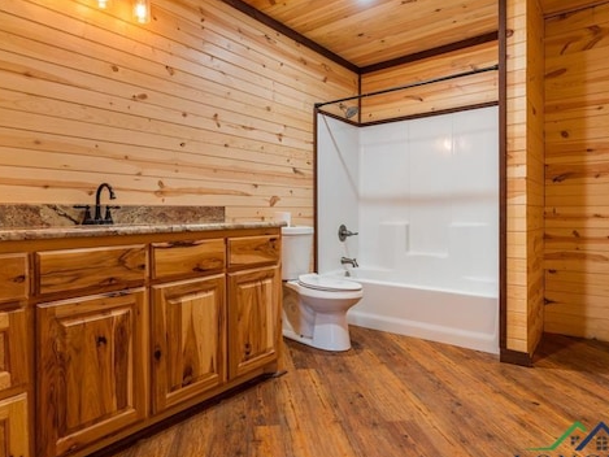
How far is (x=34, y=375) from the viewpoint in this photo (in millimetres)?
1248

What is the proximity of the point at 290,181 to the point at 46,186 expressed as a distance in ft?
5.93

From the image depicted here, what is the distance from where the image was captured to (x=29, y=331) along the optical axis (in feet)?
4.03

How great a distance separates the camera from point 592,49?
121 inches

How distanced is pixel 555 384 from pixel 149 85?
2.84m

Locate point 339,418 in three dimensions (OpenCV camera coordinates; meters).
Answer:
(0.16, 0.89, 1.87)

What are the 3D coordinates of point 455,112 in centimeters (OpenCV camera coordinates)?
(131, -103, 349)

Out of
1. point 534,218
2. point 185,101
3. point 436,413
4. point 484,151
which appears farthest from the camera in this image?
point 484,151

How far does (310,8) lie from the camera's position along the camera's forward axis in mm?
2830

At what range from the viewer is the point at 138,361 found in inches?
61.2

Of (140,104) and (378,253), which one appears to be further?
(378,253)

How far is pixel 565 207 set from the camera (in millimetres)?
3202

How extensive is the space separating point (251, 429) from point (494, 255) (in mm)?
2492

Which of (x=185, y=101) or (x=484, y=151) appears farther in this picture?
(x=484, y=151)

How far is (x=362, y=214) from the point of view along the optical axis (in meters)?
4.00

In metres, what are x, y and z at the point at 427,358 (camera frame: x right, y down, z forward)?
(0.80, 0.85, 2.64)

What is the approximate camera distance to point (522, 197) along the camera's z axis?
8.21 ft

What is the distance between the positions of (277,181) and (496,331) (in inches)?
73.2

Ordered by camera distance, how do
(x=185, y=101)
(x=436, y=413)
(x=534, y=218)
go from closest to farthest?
(x=436, y=413) < (x=185, y=101) < (x=534, y=218)

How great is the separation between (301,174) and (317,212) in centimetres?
37

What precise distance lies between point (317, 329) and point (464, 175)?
188cm

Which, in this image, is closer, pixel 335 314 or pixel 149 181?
pixel 149 181

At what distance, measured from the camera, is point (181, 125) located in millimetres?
2298
